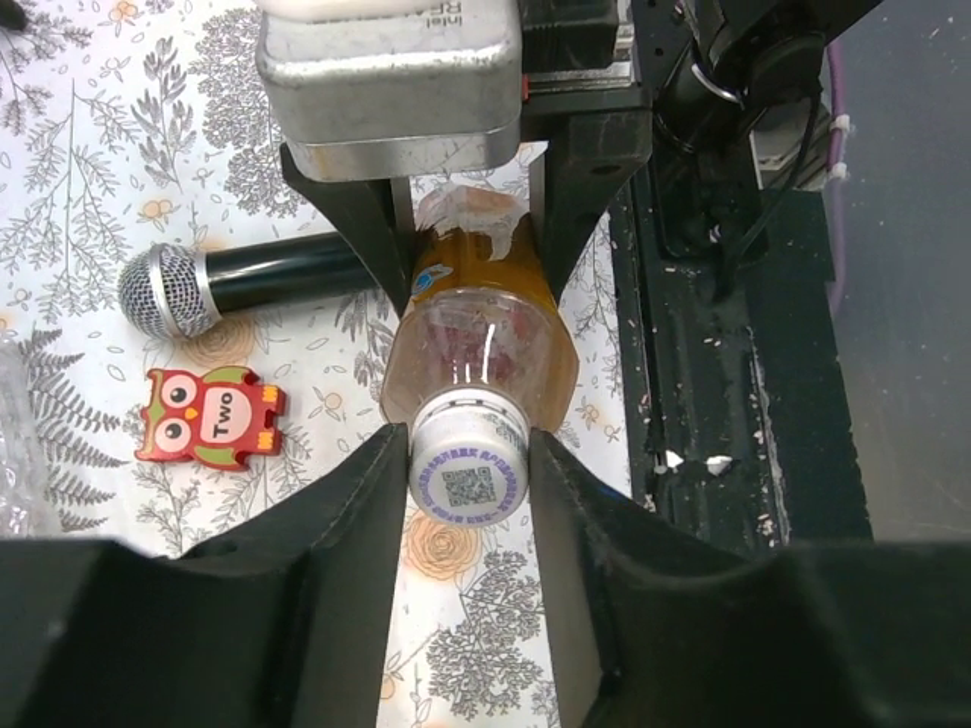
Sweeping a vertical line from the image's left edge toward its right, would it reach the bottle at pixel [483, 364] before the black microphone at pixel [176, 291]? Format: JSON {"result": "no"}
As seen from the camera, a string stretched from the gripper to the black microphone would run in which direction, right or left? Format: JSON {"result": "left"}
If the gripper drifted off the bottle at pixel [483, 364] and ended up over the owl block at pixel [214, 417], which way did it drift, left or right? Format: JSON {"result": "left"}
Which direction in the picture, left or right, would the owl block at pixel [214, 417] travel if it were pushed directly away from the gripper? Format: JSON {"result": "left"}
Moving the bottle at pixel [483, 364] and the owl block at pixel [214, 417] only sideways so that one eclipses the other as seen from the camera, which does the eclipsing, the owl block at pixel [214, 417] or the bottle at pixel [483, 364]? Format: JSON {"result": "the bottle"}
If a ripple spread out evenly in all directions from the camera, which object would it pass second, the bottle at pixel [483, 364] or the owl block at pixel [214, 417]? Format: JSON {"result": "the owl block"}
